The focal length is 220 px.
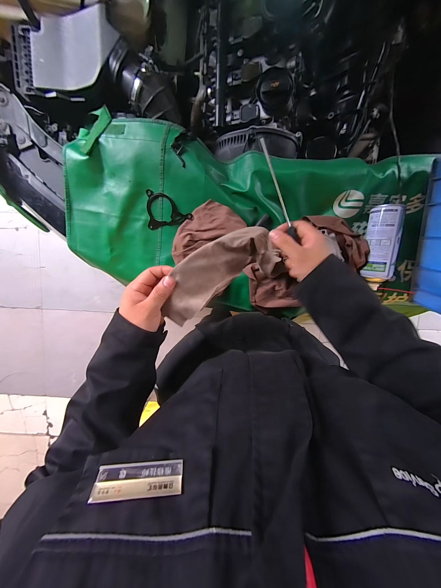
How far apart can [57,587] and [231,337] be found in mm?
331

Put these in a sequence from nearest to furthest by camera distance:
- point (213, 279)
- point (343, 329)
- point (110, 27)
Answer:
1. point (343, 329)
2. point (213, 279)
3. point (110, 27)

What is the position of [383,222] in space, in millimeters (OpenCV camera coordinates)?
(350, -154, 471)

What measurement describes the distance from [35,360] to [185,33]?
1.952 m

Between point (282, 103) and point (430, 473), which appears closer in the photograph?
point (430, 473)

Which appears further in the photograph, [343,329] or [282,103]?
[282,103]

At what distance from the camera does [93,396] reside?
0.290 metres

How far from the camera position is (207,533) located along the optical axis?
150 mm

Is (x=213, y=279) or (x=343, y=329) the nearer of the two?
(x=343, y=329)

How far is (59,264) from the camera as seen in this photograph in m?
1.379

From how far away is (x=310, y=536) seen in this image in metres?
0.152

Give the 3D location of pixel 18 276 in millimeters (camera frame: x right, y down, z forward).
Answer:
(-1297, -110, 1409)

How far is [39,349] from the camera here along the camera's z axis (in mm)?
1509

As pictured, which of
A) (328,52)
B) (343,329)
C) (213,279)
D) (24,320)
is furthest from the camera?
(24,320)

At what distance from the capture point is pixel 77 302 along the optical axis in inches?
58.32

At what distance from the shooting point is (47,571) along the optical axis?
0.151 m

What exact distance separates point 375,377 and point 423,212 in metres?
0.427

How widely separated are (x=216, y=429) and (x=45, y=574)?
146 mm

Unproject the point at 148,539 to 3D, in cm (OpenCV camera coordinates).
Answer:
(-5.2, 17.7, 15.8)

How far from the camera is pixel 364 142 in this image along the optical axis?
57.9 centimetres

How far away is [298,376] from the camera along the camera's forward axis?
0.904 feet

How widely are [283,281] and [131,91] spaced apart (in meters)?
0.547

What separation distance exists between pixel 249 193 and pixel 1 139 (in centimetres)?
56.5
